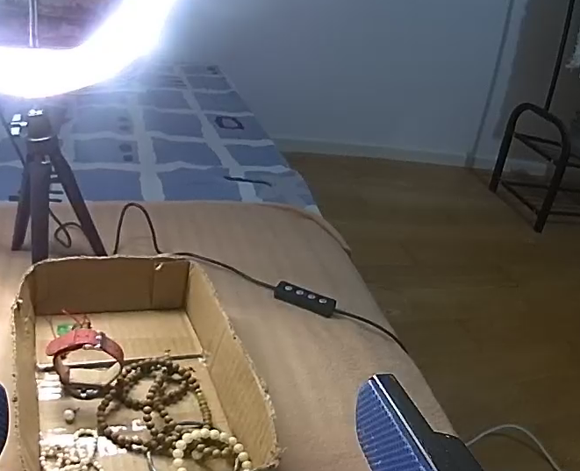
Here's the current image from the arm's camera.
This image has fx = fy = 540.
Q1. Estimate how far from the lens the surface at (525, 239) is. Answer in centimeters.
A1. 169.3 cm

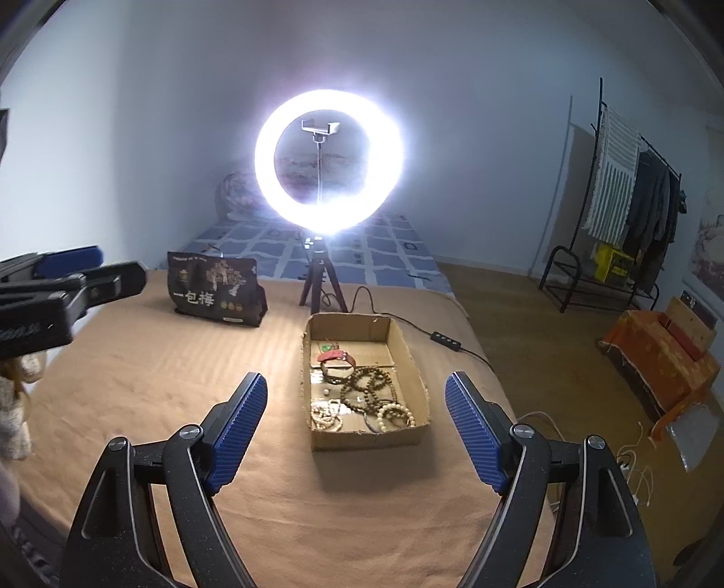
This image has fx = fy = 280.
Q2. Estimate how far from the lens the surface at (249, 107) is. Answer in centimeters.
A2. 122.2 cm

